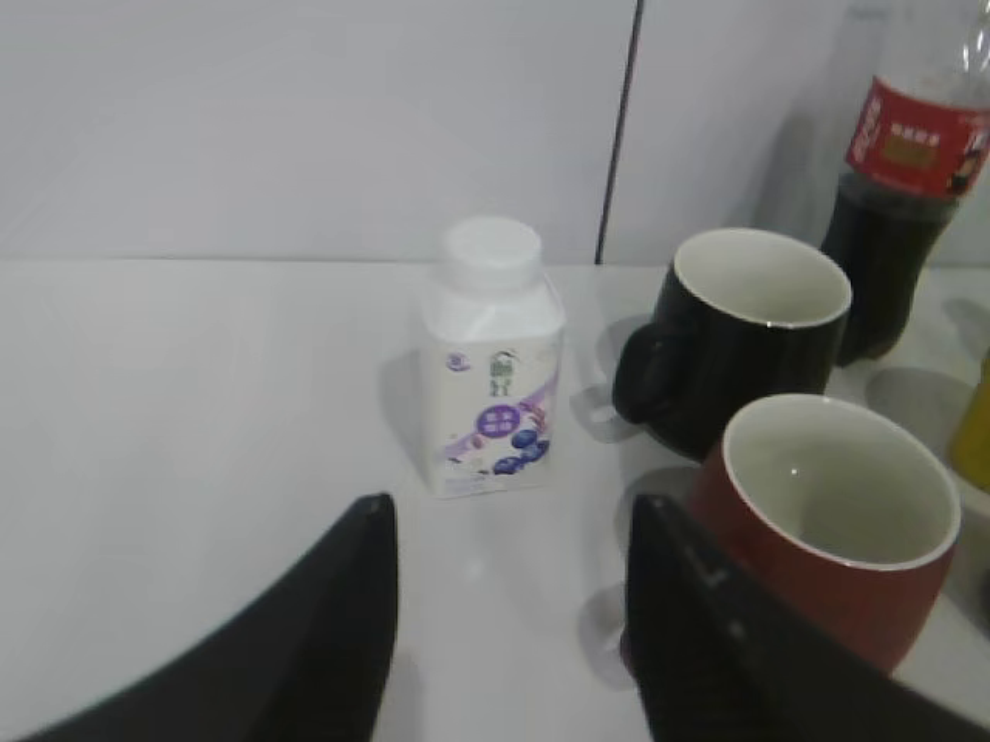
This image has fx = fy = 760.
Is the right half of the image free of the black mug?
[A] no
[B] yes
A
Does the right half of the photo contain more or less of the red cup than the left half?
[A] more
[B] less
A
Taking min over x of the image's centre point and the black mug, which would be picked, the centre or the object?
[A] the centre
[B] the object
A
